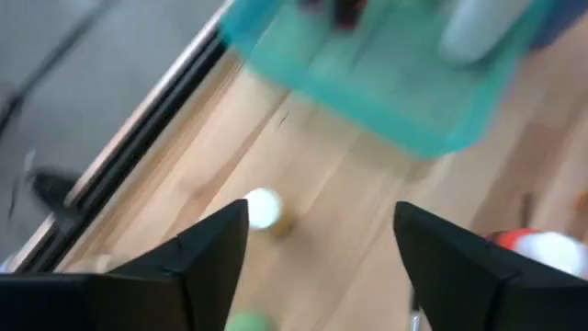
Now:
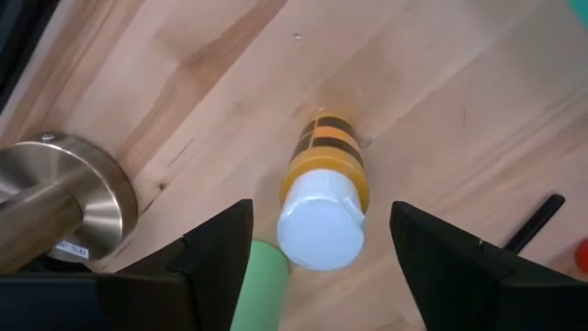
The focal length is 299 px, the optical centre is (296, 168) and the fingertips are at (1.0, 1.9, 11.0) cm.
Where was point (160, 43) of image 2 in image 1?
[179, 188]
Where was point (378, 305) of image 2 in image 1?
out of view
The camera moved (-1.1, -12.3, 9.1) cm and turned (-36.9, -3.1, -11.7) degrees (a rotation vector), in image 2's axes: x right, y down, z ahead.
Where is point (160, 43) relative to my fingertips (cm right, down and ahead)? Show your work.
Same point in image 1: (179, 188)
Lens distortion: small
Without the rotation = (179, 188) rotated by (36.9, 3.1, 11.7) degrees = (195, -54)
Shift in y = -54 − 43 = -97 px
Pixels from centre = -54 − 168 = -222 px
Depth = (focal length × move down − pixels from centre × move ahead) ÷ shift = (299 × (-12.3) − (-222) × 9.1) ÷ (-97) = (-3677.7 − (-2020.2)) ÷ (-97) = -1657.5 ÷ (-97) = 17.1 cm
Right of the camera = (x − centre x) × depth ÷ focal length = (160 − 296) × 17.1 ÷ 299 = -7.8 cm
Down from the camera = (y − centre y) × depth ÷ focal length = (43 − 168) × 17.1 ÷ 299 = -7.1 cm
Offset = (right, down, depth) − fingertips = (-7.8, -7.1, 17.1) − (1.0, 1.9, 11.0) = (-8.8, -9.0, 6.1) cm
Between the fingers? no
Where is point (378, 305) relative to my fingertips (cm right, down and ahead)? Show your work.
Same point in image 1: out of view, so can't triangulate
Estimated depth ≈ 22.6 cm
Right of the camera = (x − centre x) × depth ÷ focal length = (378 − 296) × 22.6 ÷ 299 = 6.2 cm
Down from the camera = (y − centre y) × depth ÷ focal length = (305 − 168) × 22.6 ÷ 299 = 10.4 cm
Offset = (right, down, depth) − fingertips = (6.2, 10.4, 22.6) − (1.0, 1.9, 11.0) = (5.2, 8.5, 11.6) cm
Between the fingers? no
